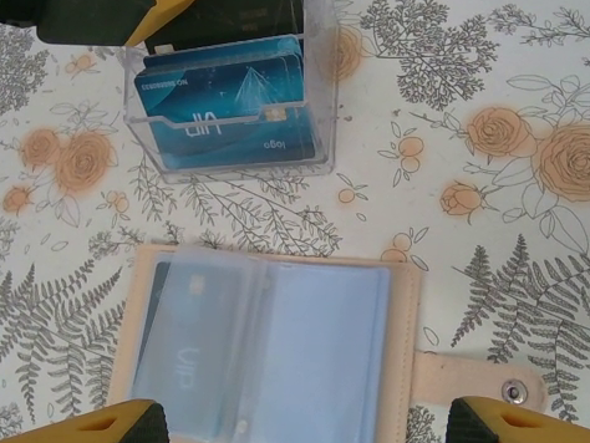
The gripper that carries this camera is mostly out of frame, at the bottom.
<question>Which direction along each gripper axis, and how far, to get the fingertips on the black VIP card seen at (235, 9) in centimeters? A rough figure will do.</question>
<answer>Left: 3 cm, up: 7 cm, forward: 20 cm</answer>
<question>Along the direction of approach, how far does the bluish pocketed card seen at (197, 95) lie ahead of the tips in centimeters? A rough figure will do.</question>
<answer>19 cm</answer>
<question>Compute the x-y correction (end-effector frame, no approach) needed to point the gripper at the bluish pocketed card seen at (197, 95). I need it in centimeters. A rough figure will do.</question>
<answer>Left: 6 cm, up: 3 cm</answer>
